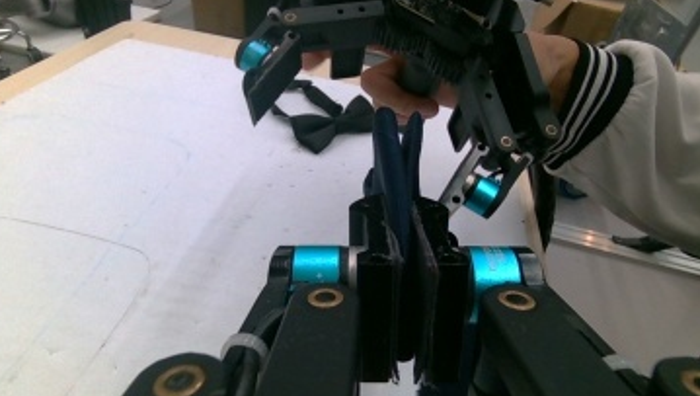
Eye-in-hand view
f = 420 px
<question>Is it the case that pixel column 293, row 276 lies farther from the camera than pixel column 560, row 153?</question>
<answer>no</answer>
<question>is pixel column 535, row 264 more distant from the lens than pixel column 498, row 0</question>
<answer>no</answer>
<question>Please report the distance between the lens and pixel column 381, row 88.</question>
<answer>~25.2cm</answer>
